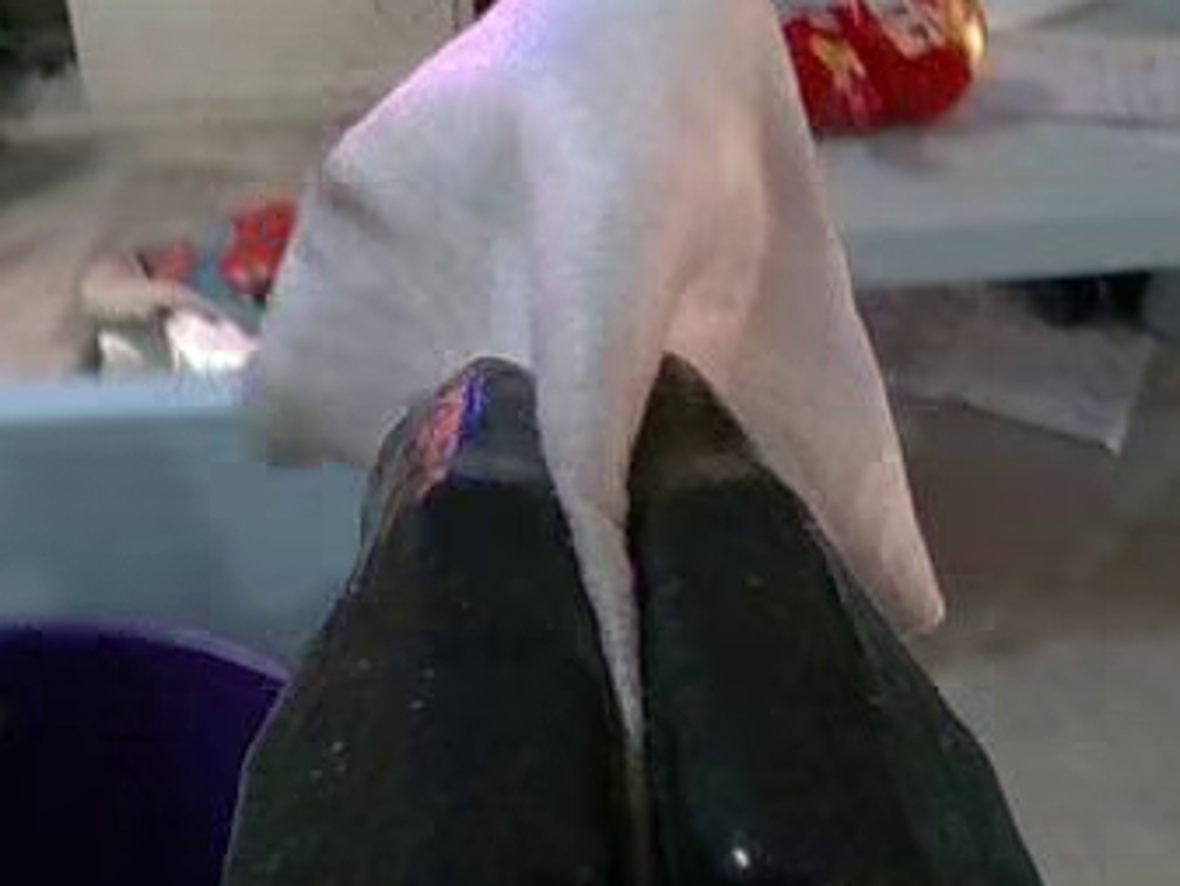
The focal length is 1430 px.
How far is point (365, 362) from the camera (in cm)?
11.9
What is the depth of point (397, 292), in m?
0.113
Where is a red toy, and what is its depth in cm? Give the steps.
Location: (873, 68)
Opposite edges: (873, 5), (916, 120)
Size in pixels = √((916 − 873)² + (120 − 5)²) = 123 px
Physical size ≈ 8.1 cm
Depth = focal length × physical size ÷ size in pixels = 1430 × 8.1 ÷ 123 = 94.2 cm
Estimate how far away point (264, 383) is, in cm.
13.0
